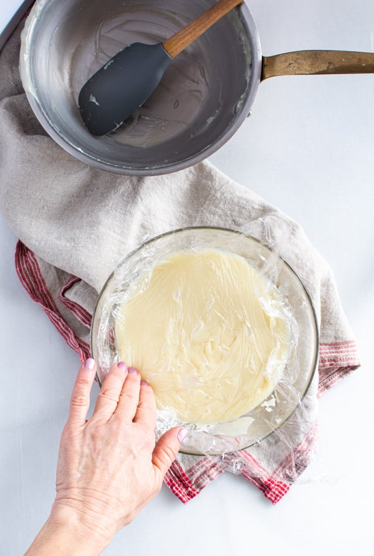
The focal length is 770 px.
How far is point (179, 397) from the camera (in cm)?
65.5
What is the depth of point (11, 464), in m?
0.710
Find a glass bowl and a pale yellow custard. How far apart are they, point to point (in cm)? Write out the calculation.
Glass bowl: pixel (298, 337), depth ≈ 65.9 cm
Pale yellow custard: pixel (205, 334), depth ≈ 65.8 cm
Difference in the image plane ≈ 8.0 cm
Depth difference = 65.9 − 65.8 = 0.1 cm
Total distance = √(difference in the image plane² + depth difference²) = √(8.0² + 0.1²) = 8.0 cm
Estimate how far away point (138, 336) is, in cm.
65.8
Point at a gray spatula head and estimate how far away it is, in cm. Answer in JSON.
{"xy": [121, 86], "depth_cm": 66.9}
